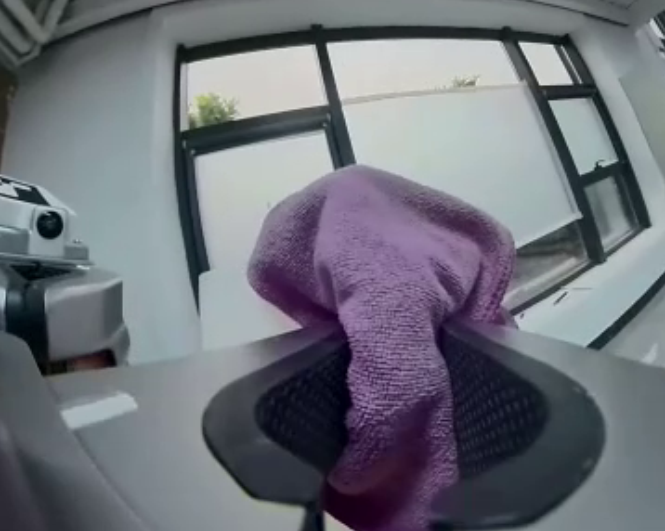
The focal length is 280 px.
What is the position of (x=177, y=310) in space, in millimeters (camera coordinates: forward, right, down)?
(1268, -687, 223)

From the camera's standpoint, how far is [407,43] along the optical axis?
155.6 cm

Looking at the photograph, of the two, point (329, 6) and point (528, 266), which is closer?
point (329, 6)

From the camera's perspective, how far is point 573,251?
5.498ft

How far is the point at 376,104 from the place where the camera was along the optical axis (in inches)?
60.61

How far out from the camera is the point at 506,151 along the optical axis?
1581mm

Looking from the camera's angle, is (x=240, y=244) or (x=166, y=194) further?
(x=240, y=244)

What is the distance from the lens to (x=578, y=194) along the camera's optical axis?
1538 mm

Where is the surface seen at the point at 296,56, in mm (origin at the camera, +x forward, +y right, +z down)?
(1513, -305, -1310)

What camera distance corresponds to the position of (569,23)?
134.9cm

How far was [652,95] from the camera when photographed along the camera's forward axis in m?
1.04

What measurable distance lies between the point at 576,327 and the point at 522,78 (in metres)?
1.93

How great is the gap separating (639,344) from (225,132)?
8.850ft

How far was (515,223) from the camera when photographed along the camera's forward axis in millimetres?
1598

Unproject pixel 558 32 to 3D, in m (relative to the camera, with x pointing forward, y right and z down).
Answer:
(1.505, 2.144, -2.191)

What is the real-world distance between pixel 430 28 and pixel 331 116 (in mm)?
1172

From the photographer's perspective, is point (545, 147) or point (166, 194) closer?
point (166, 194)

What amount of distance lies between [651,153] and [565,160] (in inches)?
38.10

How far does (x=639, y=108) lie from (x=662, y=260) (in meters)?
1.36

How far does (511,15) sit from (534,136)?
1105mm

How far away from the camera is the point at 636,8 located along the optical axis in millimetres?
1056
